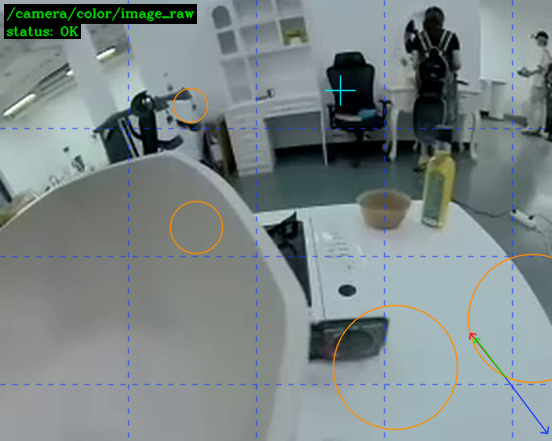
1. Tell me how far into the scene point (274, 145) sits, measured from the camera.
roughly 399 centimetres
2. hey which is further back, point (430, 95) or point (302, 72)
point (302, 72)
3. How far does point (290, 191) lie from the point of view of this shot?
roughly 287 centimetres
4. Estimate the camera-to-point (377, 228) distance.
roughly 63 centimetres
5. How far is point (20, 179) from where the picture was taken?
roughly 636 centimetres
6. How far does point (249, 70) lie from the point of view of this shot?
roughly 333 centimetres
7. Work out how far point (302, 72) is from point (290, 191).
roughly 150 centimetres
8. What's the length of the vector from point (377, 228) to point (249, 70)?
roughly 323 centimetres
